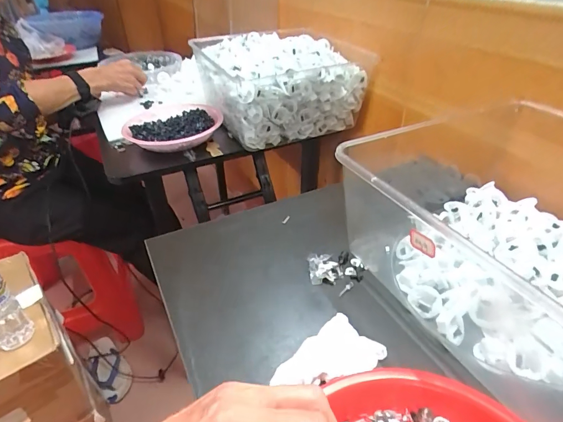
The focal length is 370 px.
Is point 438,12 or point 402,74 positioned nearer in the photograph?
point 438,12

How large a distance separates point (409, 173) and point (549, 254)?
10.23 inches

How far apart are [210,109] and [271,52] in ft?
0.557

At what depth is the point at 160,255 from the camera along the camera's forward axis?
0.470 meters

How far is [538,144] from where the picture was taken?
488 millimetres

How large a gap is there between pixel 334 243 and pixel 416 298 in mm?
119

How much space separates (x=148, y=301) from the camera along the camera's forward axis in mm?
1194

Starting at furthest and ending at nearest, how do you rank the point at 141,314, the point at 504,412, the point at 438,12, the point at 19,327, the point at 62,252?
the point at 141,314 > the point at 62,252 > the point at 19,327 > the point at 438,12 > the point at 504,412

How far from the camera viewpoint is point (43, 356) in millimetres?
650

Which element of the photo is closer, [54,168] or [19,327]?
[19,327]

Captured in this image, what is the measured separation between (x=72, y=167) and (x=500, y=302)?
38.24 inches

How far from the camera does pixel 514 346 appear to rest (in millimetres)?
345

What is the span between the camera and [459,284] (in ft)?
1.338

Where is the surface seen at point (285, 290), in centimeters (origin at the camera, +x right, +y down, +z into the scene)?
(0.4, 9.0, 42.0)

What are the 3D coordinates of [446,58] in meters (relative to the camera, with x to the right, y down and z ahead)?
(0.290, -0.267, 0.659)

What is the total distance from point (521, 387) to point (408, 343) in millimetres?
101

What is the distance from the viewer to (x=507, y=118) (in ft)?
1.746

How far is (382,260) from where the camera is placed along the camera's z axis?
451 millimetres

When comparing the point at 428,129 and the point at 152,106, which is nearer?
the point at 428,129

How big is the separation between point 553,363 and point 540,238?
6.11 inches

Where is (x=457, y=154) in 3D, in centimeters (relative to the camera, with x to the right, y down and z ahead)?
(29.7, -9.5, 63.3)

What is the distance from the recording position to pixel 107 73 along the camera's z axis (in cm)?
78.7

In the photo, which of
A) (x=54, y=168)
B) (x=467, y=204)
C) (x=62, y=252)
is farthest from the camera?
(x=62, y=252)
